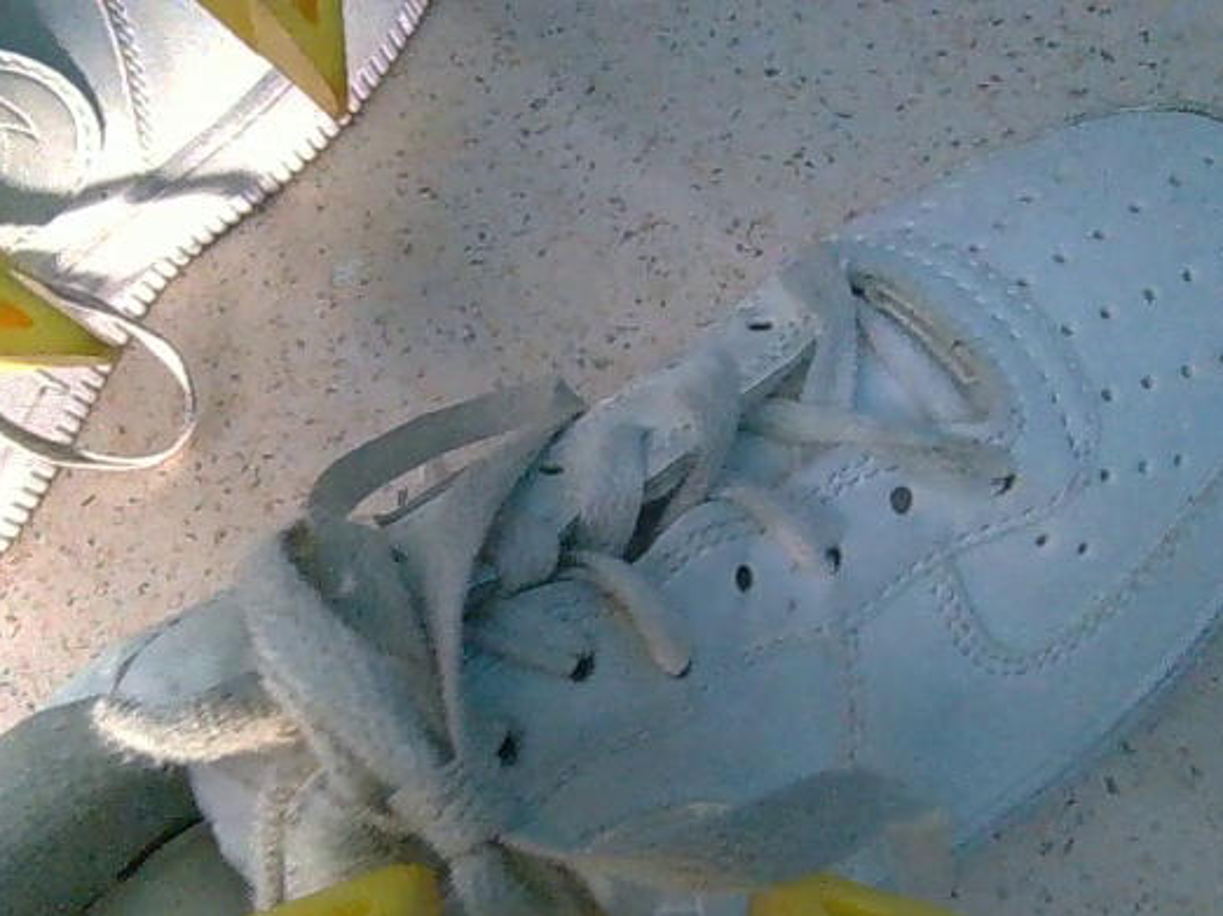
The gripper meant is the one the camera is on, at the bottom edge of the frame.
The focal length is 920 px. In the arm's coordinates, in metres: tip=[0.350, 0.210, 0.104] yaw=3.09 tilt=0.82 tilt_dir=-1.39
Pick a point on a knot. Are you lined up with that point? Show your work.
Knot: pixel (448, 807)
Going straight down, the gripper lands at: (593, 912)
Offset right in the image ≈ -0.011 m
Offset up in the image ≈ 0.009 m
Image right, in the arm's axes = (cos(yaw), sin(yaw)) = (cos(3.09), sin(3.09)) = (-0.999, 0.052)
Image up, in the arm's axes = (-sin(yaw), cos(yaw)) = (-0.052, -0.999)
Move = offset right × image right + offset up × image up = -0.011 × (-0.999, 0.052) + 0.009 × (-0.052, -0.999) = (0.011, -0.010) m
New position = tip + move = (0.350, 0.210) + (0.011, -0.010) = (0.361, 0.200) m
Length of the move = √(0.011² + (-0.010)²) = 0.015 m
Lined up (within 0.02 m)? 0.015 < 0.02, so yes
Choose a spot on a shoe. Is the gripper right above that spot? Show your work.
Shoe: pixel (781, 607)
Going straight down, the gripper lands at: (593, 912)
Offset right in the image ≈ 0.020 m
Offset up in the image ≈ 0.037 m
Image right, in the arm's axes = (cos(yaw), sin(yaw)) = (cos(3.09), sin(3.09)) = (-0.999, 0.052)
Image up, in the arm's axes = (-sin(yaw), cos(yaw)) = (-0.052, -0.999)
Move = offset right × image right + offset up × image up = 0.020 × (-0.999, 0.052) + 0.037 × (-0.052, -0.999) = (-0.022, -0.036) m
New position = tip + move = (0.350, 0.210) + (-0.022, -0.036) = (0.328, 0.174) m
Length of the move = √((-0.022)² + (-0.036)²) = 0.042 m
Lined up (within 0.02 m)? 0.042 ≥ 0.02, so no
